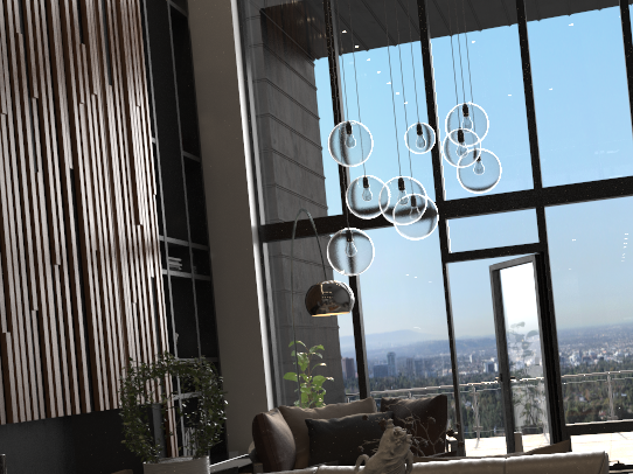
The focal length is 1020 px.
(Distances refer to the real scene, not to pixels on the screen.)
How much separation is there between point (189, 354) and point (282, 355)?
965 mm

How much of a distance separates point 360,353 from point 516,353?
1.45m

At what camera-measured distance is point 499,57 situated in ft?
30.1

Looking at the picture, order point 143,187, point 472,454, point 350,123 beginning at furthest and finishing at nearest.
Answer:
point 472,454 > point 143,187 > point 350,123

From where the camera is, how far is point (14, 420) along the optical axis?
574 cm

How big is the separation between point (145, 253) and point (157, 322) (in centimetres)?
54

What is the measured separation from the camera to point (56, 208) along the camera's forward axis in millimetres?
6590

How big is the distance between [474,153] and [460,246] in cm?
419

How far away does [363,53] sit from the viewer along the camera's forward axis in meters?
9.53

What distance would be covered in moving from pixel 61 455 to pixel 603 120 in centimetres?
526

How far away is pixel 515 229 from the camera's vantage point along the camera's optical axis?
898 cm

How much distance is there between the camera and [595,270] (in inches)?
345

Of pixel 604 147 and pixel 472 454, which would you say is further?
pixel 472 454

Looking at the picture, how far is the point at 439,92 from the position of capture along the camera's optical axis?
9293mm

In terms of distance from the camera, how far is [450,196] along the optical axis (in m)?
9.17

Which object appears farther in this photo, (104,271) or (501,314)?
(501,314)

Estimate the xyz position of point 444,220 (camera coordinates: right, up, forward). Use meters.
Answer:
(1.13, 0.14, 9.06)

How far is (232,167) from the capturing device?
374 inches

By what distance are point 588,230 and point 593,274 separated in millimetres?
386

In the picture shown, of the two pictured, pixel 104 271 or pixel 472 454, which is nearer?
pixel 104 271

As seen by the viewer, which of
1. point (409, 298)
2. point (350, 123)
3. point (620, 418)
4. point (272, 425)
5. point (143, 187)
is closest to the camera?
point (350, 123)

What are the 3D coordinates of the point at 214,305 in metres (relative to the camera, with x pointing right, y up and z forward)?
(-0.94, -0.63, 9.39)

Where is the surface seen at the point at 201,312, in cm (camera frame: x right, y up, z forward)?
(-106, -70, 940)
